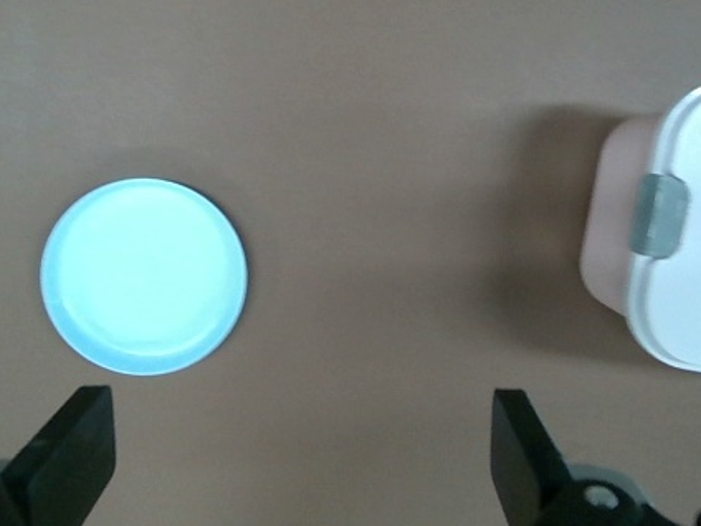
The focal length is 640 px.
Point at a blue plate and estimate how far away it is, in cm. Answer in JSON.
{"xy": [144, 270], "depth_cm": 61.2}
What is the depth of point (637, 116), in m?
0.627
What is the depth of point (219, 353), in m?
0.627
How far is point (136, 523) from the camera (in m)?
0.627
